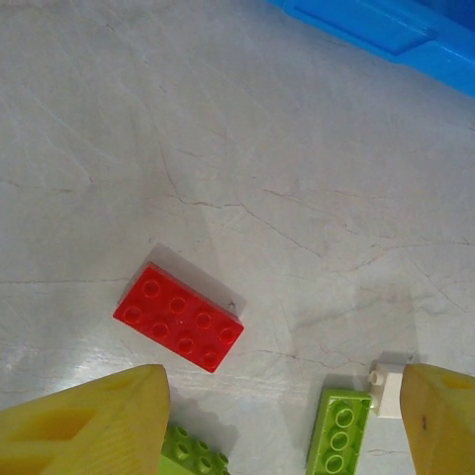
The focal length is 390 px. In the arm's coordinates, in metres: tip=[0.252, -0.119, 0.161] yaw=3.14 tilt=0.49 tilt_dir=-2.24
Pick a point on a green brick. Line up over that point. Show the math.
Green brick: at (341, 435)
Where the gripper would land: (205, 282)
Gap right in the image ≈ 0.085 m
Gap up in the image ≈ -0.108 m
Image right, in the arm's axes = (cos(yaw), sin(yaw)) = (cos(3.14), sin(3.14)) = (-1.000, 0.002)
Image up, in the arm's axes = (-sin(yaw), cos(yaw)) = (-0.002, -1.000)
Move = gap right × image right + gap up × image up = 0.085 × (-1.000, 0.002) + (-0.108) × (-0.002, -1.000) = (-0.085, 0.108) m
Goal = tip + move = (0.252, -0.119) + (-0.085, 0.108) = (0.167, -0.011) m
Distance to move = √((-0.085)² + 0.108²) = 0.137 m
Lined up before the move (within 0.02 m)? 0.137 ≥ 0.02, so no
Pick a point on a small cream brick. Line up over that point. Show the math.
Small cream brick: at (391, 381)
Where the gripper would land: (205, 282)
Gap right in the image ≈ 0.117 m
Gap up in the image ≈ -0.072 m
Image right, in the arm's axes = (cos(yaw), sin(yaw)) = (cos(3.14), sin(3.14)) = (-1.000, 0.002)
Image up, in the arm's axes = (-sin(yaw), cos(yaw)) = (-0.002, -1.000)
Move = gap right × image right + gap up × image up = 0.117 × (-1.000, 0.002) + (-0.072) × (-0.002, -1.000) = (-0.117, 0.072) m
Goal = tip + move = (0.252, -0.119) + (-0.117, 0.072) = (0.135, -0.047) m
Distance to move = √((-0.117)² + 0.072²) = 0.137 m
Lined up before the move (within 0.02 m)? 0.137 ≥ 0.02, so no
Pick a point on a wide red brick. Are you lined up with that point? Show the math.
Wide red brick: at (178, 317)
Where the gripper would land: (205, 282)
Gap right in the image ≈ -0.017 m
Gap up in the image ≈ -0.015 m
Image right, in the arm's axes = (cos(yaw), sin(yaw)) = (cos(3.14), sin(3.14)) = (-1.000, 0.002)
Image up, in the arm's axes = (-sin(yaw), cos(yaw)) = (-0.002, -1.000)
Move = gap right × image right + gap up × image up = -0.017 × (-1.000, 0.002) + (-0.015) × (-0.002, -1.000) = (0.017, 0.015) m
Goal = tip + move = (0.252, -0.119) + (0.017, 0.015) = (0.269, -0.104) m
Distance to move = √(0.017² + 0.015²) = 0.023 m
Lined up (within 0.02 m)? 0.023 ≥ 0.02, so no
